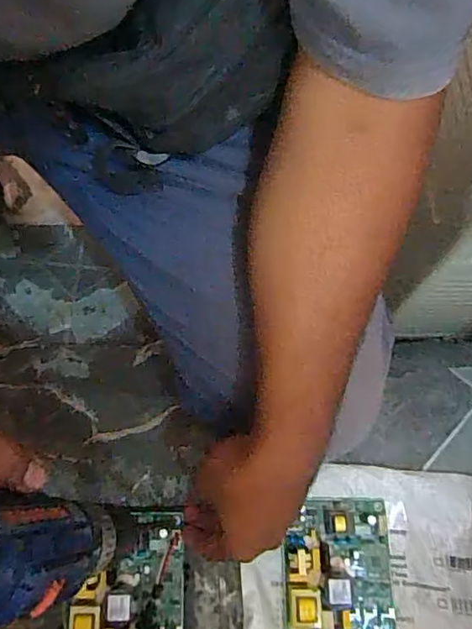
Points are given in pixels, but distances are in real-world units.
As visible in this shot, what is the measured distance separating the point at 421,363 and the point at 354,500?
6.32 inches

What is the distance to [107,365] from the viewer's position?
0.586 metres

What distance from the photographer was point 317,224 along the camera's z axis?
311mm

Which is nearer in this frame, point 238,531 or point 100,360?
point 238,531

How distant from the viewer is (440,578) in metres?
0.512

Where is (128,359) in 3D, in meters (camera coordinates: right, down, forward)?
(-0.121, 0.049, 0.592)

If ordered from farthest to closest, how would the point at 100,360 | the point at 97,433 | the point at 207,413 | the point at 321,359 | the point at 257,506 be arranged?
1. the point at 100,360
2. the point at 97,433
3. the point at 207,413
4. the point at 257,506
5. the point at 321,359

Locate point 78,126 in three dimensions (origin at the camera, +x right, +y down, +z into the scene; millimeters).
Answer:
(-96, -115, 314)

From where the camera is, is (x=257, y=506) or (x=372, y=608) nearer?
(x=257, y=506)

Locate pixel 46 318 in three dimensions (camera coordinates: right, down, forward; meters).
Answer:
(-0.231, 0.005, 0.636)

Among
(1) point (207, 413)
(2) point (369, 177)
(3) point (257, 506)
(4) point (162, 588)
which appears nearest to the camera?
(2) point (369, 177)

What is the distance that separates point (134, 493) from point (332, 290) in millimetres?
319

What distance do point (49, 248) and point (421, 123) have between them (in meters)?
0.517

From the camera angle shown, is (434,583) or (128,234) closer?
(128,234)

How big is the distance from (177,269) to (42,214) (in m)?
0.377

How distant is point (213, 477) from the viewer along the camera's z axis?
0.409 m

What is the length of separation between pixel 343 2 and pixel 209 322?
241mm

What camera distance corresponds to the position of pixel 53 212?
695 mm

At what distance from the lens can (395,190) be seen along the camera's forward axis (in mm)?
298

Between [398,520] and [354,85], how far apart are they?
416 millimetres

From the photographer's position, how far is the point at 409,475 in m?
0.542

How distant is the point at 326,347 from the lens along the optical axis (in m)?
0.341

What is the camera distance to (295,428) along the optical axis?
1.185ft
